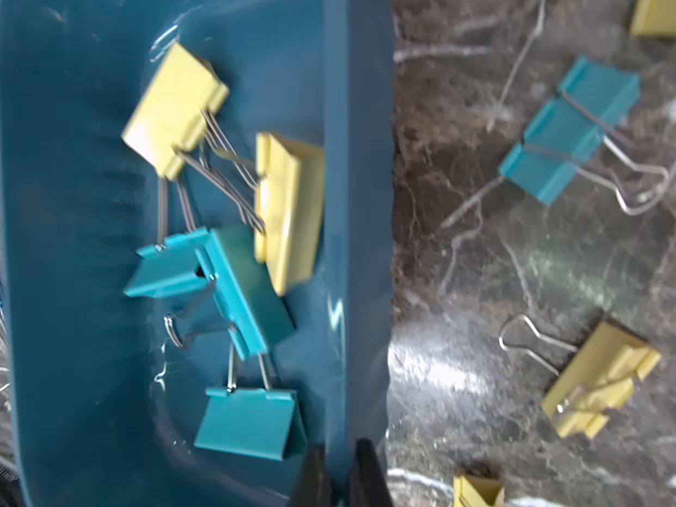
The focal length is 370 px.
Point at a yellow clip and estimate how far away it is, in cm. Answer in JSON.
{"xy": [166, 127], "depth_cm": 16.5}
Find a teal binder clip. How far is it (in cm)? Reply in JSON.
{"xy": [253, 420], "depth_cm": 17.0}
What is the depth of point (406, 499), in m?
0.239
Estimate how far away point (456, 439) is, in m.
0.216
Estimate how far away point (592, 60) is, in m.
0.151
